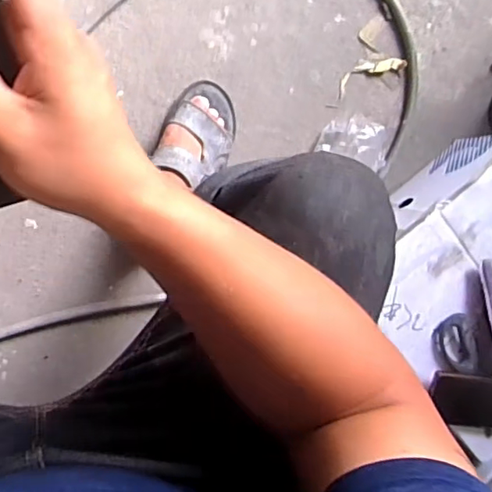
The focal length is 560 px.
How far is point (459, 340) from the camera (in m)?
0.741
